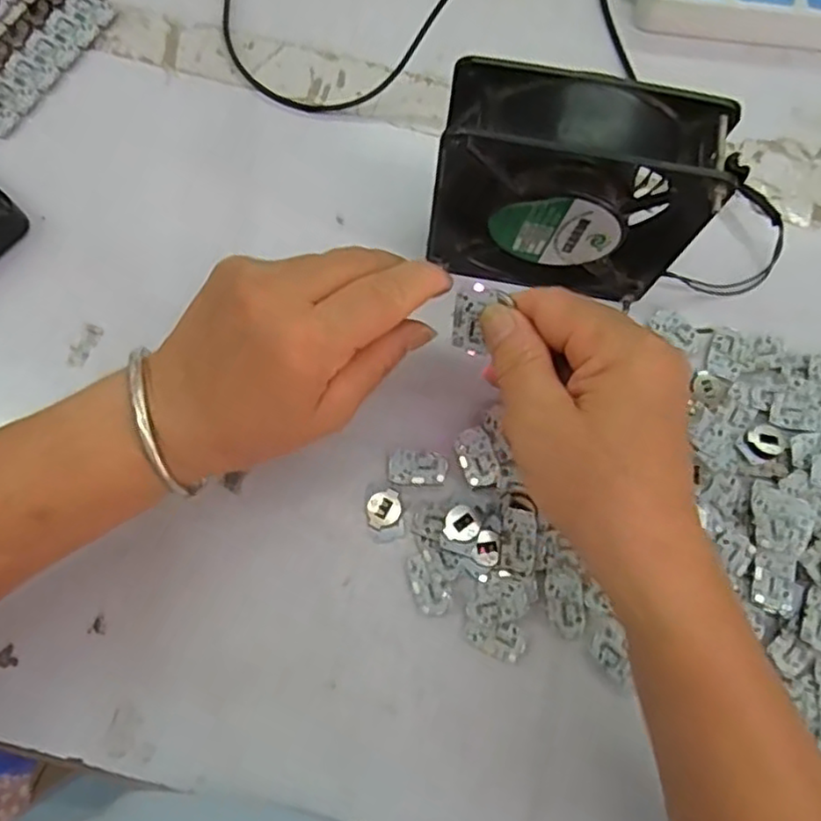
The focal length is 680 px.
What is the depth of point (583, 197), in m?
0.303
